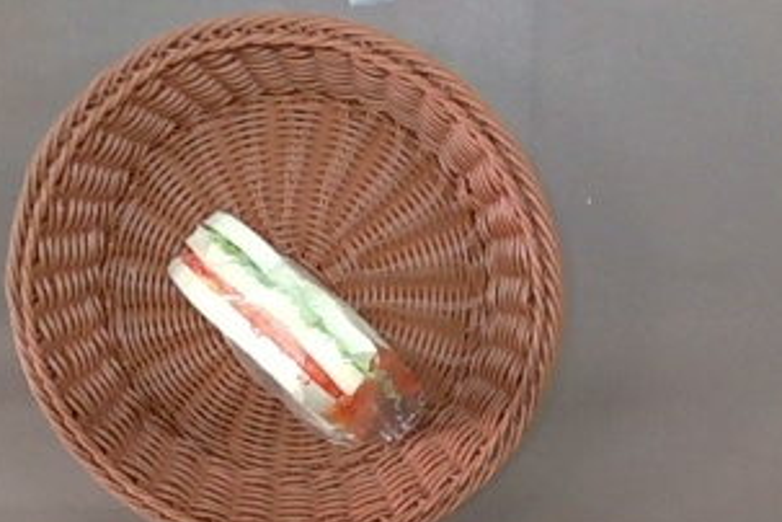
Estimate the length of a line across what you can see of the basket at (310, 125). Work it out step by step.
Actual size ≈ 29.3 cm
Edge pixels: (9, 286), (561, 286)
Apparent size = 561 − 9 = 552 px
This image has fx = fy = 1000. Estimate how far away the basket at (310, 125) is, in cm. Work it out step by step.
Distance = focal length × actual size / apparent size = 1000 × 29.3 / 552 = 53.1 cm
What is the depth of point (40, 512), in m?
0.61
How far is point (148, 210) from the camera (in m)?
0.56
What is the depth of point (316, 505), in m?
0.59
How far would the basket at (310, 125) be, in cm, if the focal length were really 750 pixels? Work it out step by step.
Distance = focal length × actual size / apparent size = 750 × 29.3 / 552 = 39.8 cm
